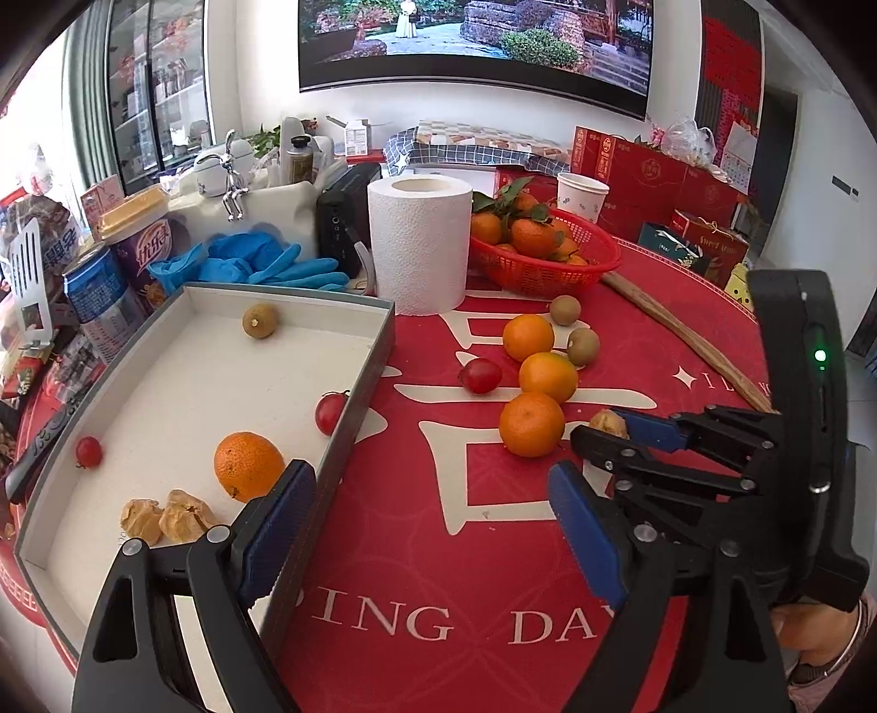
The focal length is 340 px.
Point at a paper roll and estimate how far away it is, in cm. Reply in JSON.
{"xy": [420, 244], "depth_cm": 22.4}
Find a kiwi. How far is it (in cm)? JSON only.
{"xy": [261, 321], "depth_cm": 22.4}
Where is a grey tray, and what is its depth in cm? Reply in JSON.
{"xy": [357, 384], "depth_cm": 16.8}
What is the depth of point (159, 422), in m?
0.178
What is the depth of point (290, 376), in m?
0.213
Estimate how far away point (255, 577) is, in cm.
6.3
